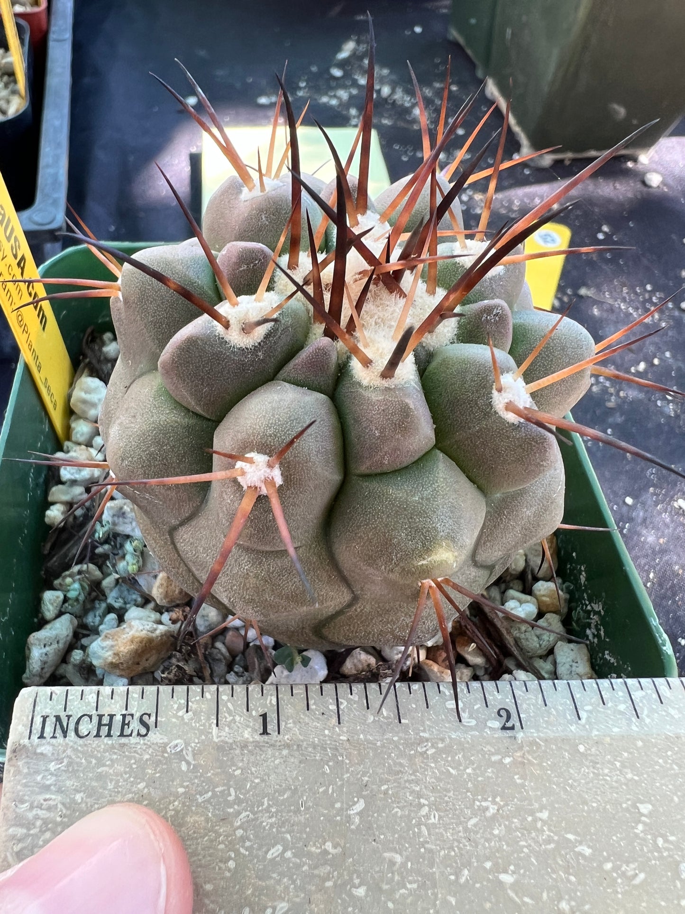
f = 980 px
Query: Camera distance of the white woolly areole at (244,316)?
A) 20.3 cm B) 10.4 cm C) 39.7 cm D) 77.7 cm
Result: B
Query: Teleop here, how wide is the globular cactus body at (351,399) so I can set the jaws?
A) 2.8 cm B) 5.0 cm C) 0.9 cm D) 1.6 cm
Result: B
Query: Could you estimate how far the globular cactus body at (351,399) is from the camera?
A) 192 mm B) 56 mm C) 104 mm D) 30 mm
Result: C
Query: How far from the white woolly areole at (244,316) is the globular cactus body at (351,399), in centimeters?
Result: 1.4 cm
